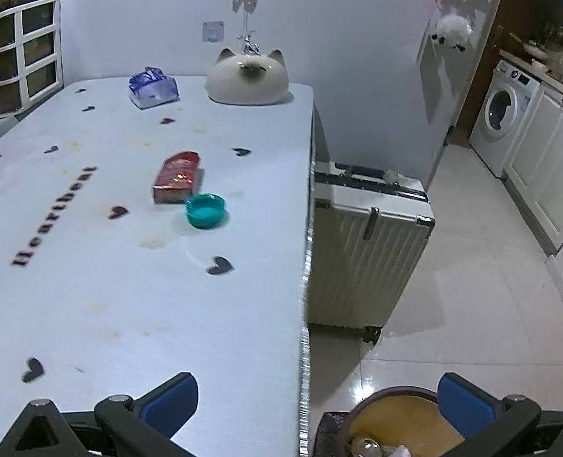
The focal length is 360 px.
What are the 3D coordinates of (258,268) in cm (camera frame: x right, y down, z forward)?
(-2.4, 4.3, 38.7)

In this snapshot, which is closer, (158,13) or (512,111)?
(158,13)

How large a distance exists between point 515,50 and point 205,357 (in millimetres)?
3184

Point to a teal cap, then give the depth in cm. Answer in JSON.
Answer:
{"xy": [205, 211], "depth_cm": 44.7}

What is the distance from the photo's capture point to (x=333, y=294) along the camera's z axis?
41.79 inches

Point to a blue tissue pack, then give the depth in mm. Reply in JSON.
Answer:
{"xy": [153, 88], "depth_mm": 700}

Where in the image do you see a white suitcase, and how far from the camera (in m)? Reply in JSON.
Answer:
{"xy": [362, 253], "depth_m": 0.948}

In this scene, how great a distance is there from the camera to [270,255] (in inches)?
15.94

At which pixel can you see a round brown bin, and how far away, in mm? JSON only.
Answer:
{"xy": [396, 418], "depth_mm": 568}

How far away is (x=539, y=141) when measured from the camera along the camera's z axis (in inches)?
72.54

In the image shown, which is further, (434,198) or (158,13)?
(434,198)

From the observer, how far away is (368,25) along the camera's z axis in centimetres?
78.4

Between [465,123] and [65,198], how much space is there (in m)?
3.18

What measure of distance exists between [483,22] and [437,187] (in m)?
1.46

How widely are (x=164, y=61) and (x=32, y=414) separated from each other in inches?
39.06

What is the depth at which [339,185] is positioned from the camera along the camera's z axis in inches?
36.56

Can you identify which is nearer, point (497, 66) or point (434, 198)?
point (434, 198)

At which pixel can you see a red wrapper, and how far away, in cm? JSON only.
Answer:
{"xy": [178, 177], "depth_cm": 46.9}

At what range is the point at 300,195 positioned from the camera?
1.644 feet

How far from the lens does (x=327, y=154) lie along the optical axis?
1028mm

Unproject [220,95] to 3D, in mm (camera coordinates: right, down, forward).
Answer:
(-133, -288, 738)

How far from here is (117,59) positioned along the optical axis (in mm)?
875

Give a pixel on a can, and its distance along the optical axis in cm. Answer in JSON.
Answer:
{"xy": [366, 451], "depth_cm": 54.9}
